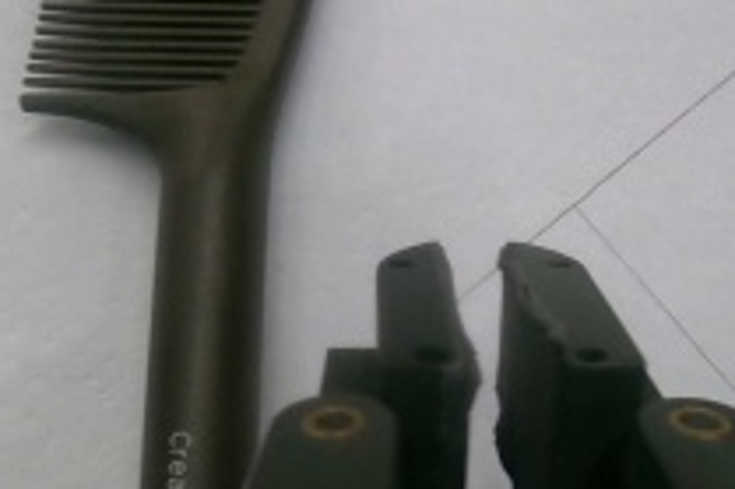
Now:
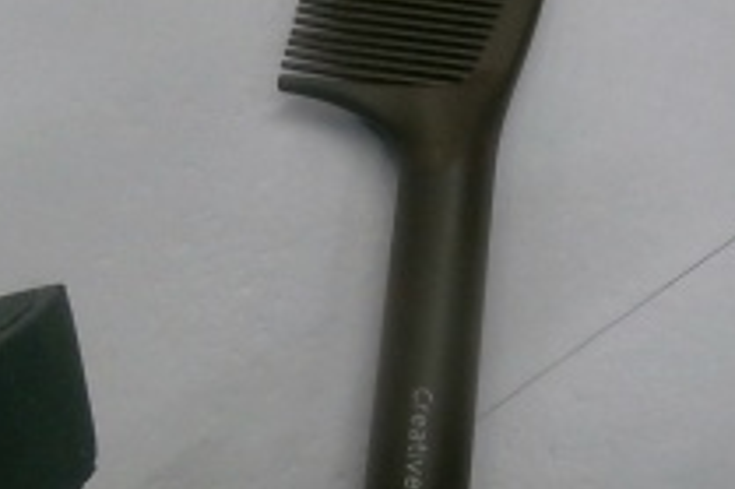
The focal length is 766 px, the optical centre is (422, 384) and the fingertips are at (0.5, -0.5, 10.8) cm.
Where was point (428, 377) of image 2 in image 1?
[189, 417]
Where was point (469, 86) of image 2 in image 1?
[233, 83]
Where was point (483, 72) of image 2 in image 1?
[249, 65]
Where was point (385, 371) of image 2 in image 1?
[149, 412]
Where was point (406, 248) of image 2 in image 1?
[169, 273]
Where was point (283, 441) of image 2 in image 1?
out of view
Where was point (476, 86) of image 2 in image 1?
[241, 82]
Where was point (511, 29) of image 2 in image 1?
[279, 15]
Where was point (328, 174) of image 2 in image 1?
[96, 196]
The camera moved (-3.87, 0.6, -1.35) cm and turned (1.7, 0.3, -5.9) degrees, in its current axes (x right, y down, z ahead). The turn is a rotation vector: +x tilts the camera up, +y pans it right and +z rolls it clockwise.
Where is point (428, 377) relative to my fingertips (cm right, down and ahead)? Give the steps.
Match in image 1: (189, 417)
Lens distortion: small
Without the rotation = (189, 417) rotated by (-1.7, -0.3, 5.9) degrees = (181, 415)
Parallax in x = 181 - 428 = -247 px
Pixels from centre = 181 - 422 = -241 px
Depth = (focal length × move right - pixels from centre × move ahead) / parallax = (766 × (-3.87) - (-241) × (-1.35)) / (-247) = (-2964.42 - 325.35) / (-247) = -3289.77 / (-247) = 13.3 cm
Right of the camera = (x - centre x) × depth / focal length = (428 - 422) × 13.3 / 766 = 0.1 cm
Down from the camera = (y - centre y) × depth / focal length = (377 - 384) × 13.3 / 766 = -0.1 cm
Offset = (right, down, depth) - fingertips = (0.1, -0.1, 13.3) - (0.5, -0.5, 10.8) = (-0.4, 0.4, 2.5) cm
If I closed now, would that point be between the fingertips? no
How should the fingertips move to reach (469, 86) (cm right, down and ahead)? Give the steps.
Match in image 1: (233, 83)
Lens distortion: small
Without the rotation = (233, 83) rotated by (-1.7, -0.3, 5.9) degrees = (261, 91)
Parallax in x = 261 - 469 = -208 px
Pixels from centre = 261 - 422 = -161 px
Depth = (focal length × move right - pixels from centre × move ahead) / parallax = (766 × (-3.87) - (-161) × (-1.35)) / (-208) = (-2964.42 - 217.35) / (-208) = -3181.77 / (-208) = 15.3 cm
Right of the camera = (x - centre x) × depth / focal length = (469 - 422) × 15.3 / 766 = 0.9 cm
Down from the camera = (y - centre y) × depth / focal length = (86 - 384) × 15.3 / 766 = -6.0 cm
Offset = (right, down, depth) - fingertips = (0.9, -6.0, 15.3) - (0.5, -0.5, 10.8) = (0.4, -5.5, 4.5) cm
If I closed now, would that point be between the fingertips? no
